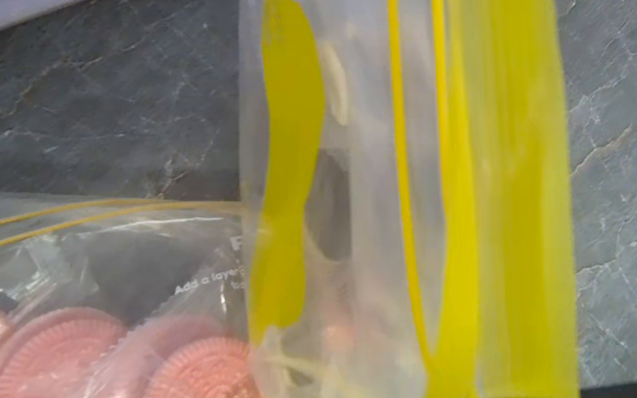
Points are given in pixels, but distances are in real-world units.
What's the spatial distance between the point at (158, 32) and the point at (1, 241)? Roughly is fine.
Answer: ~3 in
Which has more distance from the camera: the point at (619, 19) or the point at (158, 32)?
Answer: the point at (619, 19)
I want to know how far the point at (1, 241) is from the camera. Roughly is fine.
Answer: ~8 in
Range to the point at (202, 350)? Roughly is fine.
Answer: ~8 in
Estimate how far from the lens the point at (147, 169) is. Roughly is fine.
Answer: ~8 in
